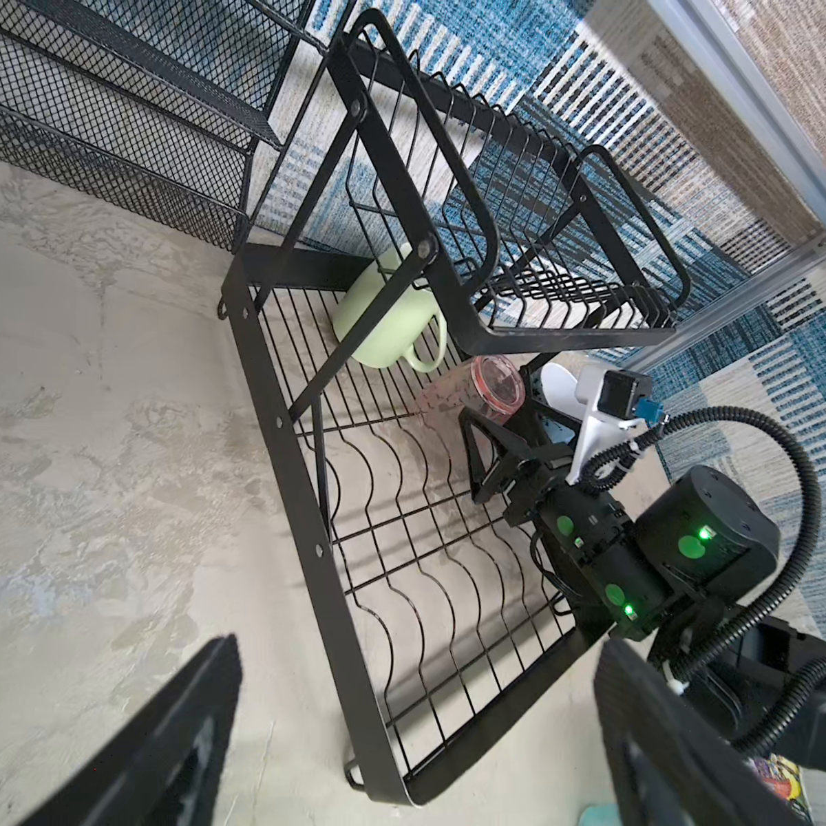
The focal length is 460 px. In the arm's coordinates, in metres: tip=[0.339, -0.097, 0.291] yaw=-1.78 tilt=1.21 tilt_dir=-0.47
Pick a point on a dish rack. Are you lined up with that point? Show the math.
Dish rack: at (450, 634)
Going straight down, the gripper lands at: (164, 741)
Error right in the image ≈ 0.211 m
Error up in the image ≈ 0.078 m
Image right, in the arm's axes = (cos(yaw), sin(yaw)) = (cos(-1.78), sin(-1.78)) = (-0.208, -0.978)
Image up, in the arm's axes = (-sin(yaw), cos(yaw)) = (0.978, -0.208)
Move = error right · image right + error up · image up = 0.211 · (-0.208, -0.978) + 0.078 · (0.978, -0.208) = (0.032, -0.223) m
Target = tip + move = (0.339, -0.097) + (0.032, -0.223) = (0.371, -0.320) m
Length of the move = √(0.032² + (-0.223)²) = 0.225 m
Lined up (within 0.02 m)? 0.225 ≥ 0.02, so no
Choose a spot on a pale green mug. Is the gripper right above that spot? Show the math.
Pale green mug: at (390, 342)
Going straight down, the gripper lands at: (164, 741)
Error right in the image ≈ 0.095 m
Error up in the image ≈ 0.293 m
Image right, in the arm's axes = (cos(yaw), sin(yaw)) = (cos(-1.78), sin(-1.78)) = (-0.208, -0.978)
Image up, in the arm's axes = (-sin(yaw), cos(yaw)) = (0.978, -0.208)
Move = error right · image right + error up · image up = 0.095 · (-0.208, -0.978) + 0.293 · (0.978, -0.208) = (0.267, -0.154) m
Target = tip + move = (0.339, -0.097) + (0.267, -0.154) = (0.606, -0.251) m
Length of the move = √(0.267² + (-0.154)²) = 0.308 m
Lined up (within 0.02 m)? 0.308 ≥ 0.02, so no
